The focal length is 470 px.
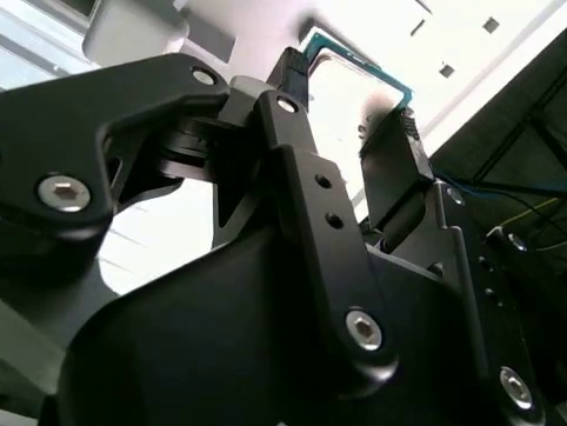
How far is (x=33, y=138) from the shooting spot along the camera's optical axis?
7.2 centimetres

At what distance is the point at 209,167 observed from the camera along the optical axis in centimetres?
11.4

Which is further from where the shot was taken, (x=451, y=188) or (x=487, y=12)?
(x=487, y=12)

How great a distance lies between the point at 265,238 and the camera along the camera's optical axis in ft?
0.277

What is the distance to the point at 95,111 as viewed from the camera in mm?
83

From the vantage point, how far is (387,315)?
7.3 centimetres

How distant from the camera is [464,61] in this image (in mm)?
311

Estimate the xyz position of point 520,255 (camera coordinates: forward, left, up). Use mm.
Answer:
(119, -62, -11)

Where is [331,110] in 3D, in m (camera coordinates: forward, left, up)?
(0.153, -0.016, 0.034)

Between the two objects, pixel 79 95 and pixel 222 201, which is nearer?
pixel 79 95

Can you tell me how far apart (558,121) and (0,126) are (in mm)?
1409

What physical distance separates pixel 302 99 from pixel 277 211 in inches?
1.81

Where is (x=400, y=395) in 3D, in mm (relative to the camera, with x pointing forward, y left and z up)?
(71, -18, -28)

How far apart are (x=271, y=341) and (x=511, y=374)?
0.041 metres

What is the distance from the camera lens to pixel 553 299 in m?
0.109

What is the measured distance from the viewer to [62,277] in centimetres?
6.9

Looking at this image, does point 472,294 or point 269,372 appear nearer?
point 269,372

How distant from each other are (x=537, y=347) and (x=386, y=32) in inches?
9.34

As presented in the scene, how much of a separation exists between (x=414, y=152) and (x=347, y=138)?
0.028 meters

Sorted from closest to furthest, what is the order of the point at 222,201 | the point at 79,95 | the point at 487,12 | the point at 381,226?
1. the point at 79,95
2. the point at 222,201
3. the point at 381,226
4. the point at 487,12

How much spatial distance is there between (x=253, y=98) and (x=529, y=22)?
10.10 inches

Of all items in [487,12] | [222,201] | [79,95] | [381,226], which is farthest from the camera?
[487,12]

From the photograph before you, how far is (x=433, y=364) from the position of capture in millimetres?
79
